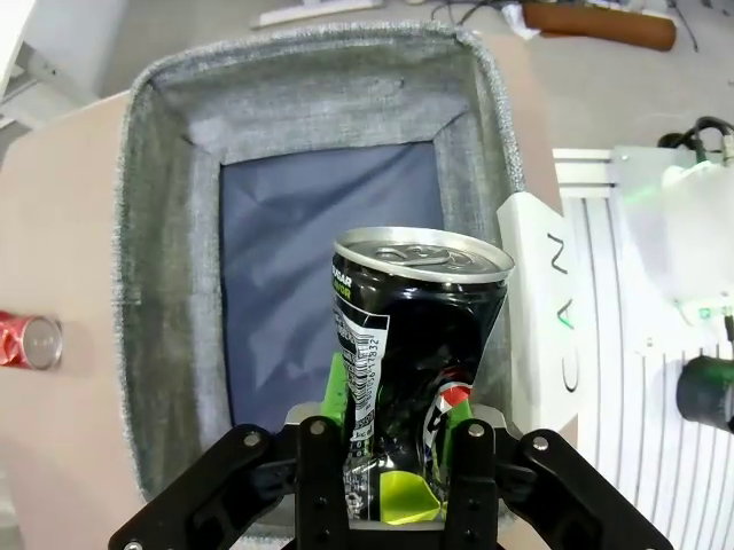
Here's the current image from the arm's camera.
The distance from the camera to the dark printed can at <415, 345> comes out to 10.9 centimeters.
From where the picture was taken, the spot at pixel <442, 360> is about 11.2 centimeters away.
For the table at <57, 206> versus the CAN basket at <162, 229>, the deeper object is the table.
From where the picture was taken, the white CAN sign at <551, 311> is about 20.4 centimeters away.
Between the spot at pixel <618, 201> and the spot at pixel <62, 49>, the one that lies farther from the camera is the spot at pixel <62, 49>.
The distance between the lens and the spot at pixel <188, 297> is 27.7 centimeters.
